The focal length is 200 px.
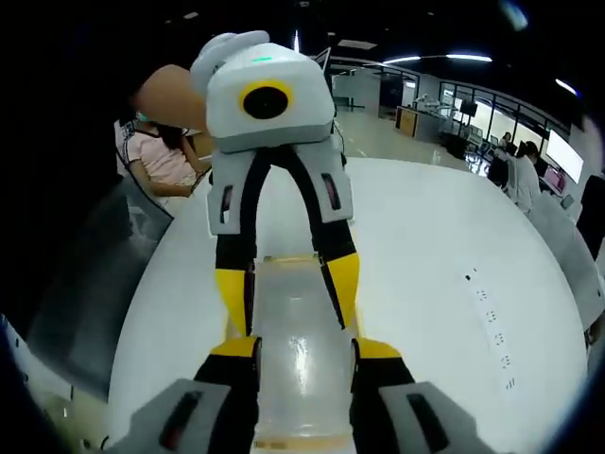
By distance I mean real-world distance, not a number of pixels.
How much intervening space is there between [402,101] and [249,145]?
650.1 centimetres

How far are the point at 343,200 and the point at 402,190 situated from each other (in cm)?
40.8

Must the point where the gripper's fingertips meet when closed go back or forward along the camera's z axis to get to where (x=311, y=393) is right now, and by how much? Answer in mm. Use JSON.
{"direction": "forward", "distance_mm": 39}

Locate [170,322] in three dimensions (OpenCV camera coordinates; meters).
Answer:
(-0.189, 0.111, 0.221)

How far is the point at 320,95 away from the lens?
84mm

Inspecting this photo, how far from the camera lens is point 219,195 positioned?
122 millimetres

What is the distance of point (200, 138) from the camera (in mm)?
1588

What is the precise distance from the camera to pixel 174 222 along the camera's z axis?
15.22 inches

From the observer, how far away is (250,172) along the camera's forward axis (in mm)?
126

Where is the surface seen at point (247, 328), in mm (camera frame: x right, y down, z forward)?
(-37, 56, 119)

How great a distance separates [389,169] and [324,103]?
21.23 inches

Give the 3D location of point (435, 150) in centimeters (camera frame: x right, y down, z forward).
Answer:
(287.4, -203.4, 330.9)

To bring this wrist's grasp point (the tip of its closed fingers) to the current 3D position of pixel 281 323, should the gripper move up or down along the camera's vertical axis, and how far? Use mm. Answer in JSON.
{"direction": "down", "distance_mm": 42}

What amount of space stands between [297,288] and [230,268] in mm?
157

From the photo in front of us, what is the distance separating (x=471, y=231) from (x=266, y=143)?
18.47 inches

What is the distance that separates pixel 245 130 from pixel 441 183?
63.0 cm

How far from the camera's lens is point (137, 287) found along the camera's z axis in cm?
26.1

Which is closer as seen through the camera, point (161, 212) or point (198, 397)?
point (198, 397)

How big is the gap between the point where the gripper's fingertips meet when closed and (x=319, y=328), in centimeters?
10.6

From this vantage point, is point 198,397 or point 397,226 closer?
point 198,397

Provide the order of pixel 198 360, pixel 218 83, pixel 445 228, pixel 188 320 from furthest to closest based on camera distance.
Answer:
pixel 445 228
pixel 188 320
pixel 198 360
pixel 218 83

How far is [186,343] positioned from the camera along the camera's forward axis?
0.663 feet

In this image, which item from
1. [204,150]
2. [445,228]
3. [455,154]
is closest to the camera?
[445,228]

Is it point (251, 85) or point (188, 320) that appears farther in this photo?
point (188, 320)

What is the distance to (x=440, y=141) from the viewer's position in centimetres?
361.6

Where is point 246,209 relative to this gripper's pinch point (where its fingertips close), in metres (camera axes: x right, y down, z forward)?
(-0.050, -0.078, 0.000)

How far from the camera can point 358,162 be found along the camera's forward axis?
0.577 meters
